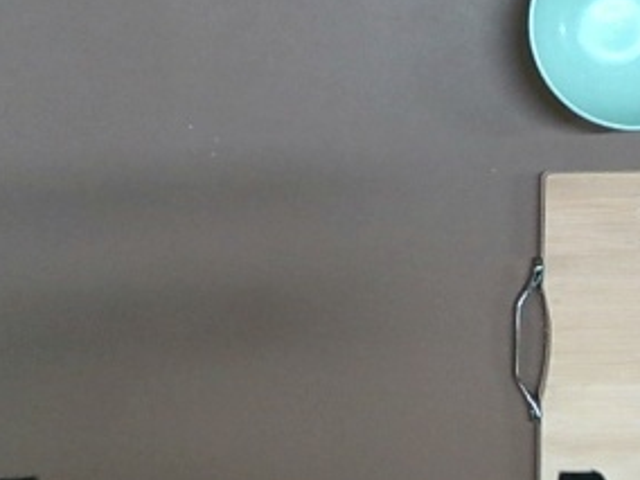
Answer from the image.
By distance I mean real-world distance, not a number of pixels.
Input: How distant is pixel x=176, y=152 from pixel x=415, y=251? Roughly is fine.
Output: 18 centimeters
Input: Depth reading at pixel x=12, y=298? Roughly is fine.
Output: 63 centimeters
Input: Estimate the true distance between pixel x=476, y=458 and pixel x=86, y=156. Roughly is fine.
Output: 35 centimeters
